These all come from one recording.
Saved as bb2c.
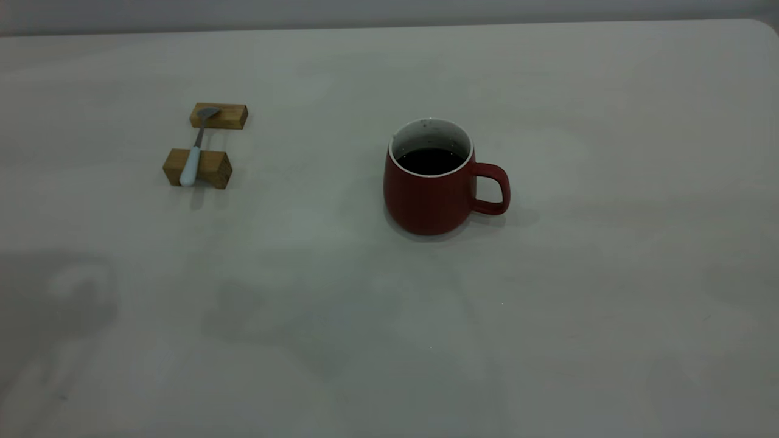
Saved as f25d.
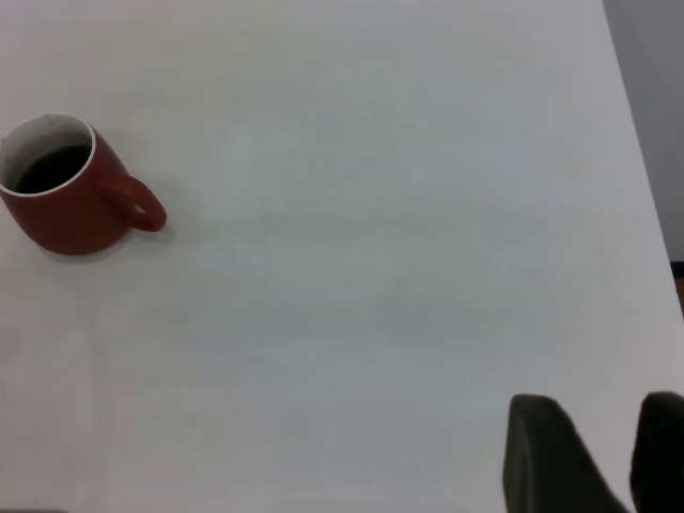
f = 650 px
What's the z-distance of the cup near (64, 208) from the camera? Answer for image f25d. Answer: about 50 centimetres
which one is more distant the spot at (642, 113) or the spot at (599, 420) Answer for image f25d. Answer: the spot at (642, 113)
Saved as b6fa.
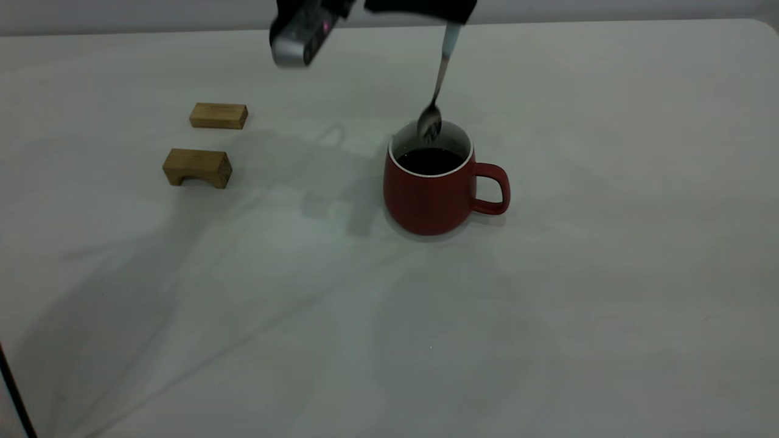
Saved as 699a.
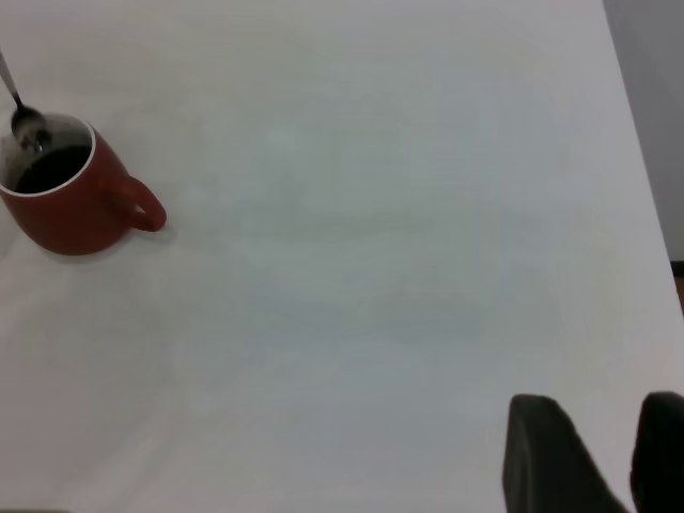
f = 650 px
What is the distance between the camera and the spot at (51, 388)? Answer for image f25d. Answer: about 49 centimetres
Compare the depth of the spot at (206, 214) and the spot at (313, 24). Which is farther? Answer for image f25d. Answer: the spot at (313, 24)
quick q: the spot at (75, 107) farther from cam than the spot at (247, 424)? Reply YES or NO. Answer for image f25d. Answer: YES
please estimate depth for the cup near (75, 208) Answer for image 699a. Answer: about 51 centimetres
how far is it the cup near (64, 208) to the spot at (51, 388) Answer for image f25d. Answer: about 14 centimetres
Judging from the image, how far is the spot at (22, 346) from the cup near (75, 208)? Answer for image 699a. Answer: about 12 centimetres
